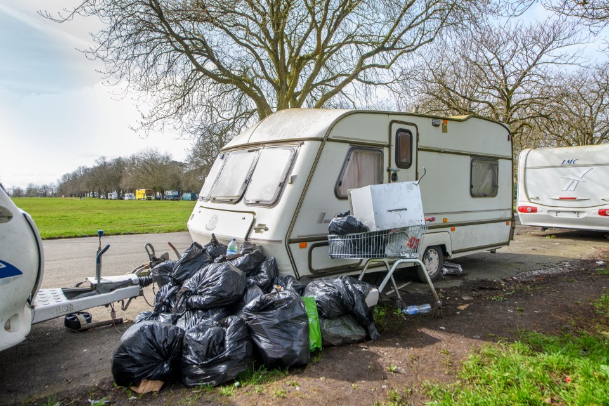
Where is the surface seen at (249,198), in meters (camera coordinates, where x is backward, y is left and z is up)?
(-4.84, 0.68, 0.06)

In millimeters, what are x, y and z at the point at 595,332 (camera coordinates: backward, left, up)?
(-4066, -3059, -1362)

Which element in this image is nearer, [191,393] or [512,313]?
[191,393]

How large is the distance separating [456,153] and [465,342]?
364 centimetres

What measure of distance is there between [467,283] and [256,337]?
4440 mm

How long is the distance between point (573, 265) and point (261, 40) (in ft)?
36.3

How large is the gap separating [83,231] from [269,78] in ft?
27.3

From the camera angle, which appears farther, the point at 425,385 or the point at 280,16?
the point at 280,16

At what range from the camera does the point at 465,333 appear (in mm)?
4023

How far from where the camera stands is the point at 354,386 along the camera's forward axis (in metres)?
2.96

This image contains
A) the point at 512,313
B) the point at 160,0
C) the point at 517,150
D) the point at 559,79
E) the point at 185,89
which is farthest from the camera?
the point at 517,150

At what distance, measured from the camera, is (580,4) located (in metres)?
7.02

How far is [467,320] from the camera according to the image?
446 cm

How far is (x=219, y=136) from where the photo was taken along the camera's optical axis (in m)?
14.6

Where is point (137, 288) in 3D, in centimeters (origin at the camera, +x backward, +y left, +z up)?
(-430, 185, -95)

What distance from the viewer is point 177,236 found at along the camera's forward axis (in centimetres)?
1245

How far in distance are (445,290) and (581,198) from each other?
7645mm

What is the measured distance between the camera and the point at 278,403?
8.89 feet

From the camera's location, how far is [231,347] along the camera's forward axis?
310 cm

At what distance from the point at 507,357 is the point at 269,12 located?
1139cm

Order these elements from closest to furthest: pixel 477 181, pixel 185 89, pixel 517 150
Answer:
pixel 477 181 < pixel 185 89 < pixel 517 150

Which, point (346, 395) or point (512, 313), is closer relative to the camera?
point (346, 395)

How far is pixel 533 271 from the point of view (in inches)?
290
